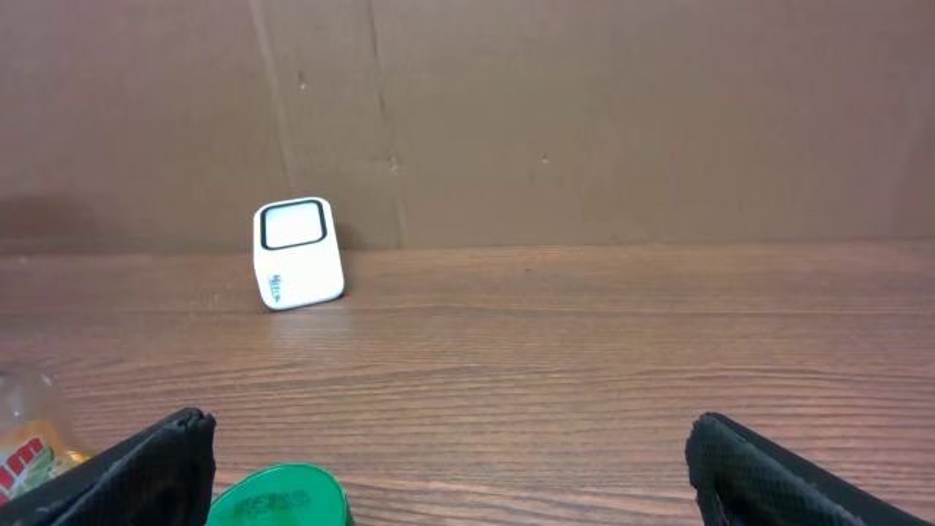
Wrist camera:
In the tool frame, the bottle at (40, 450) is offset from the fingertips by 205 mm to the left, 106 mm down and 95 mm forward.
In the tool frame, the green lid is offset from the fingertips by 77 mm to the left, 109 mm down and 73 mm forward.
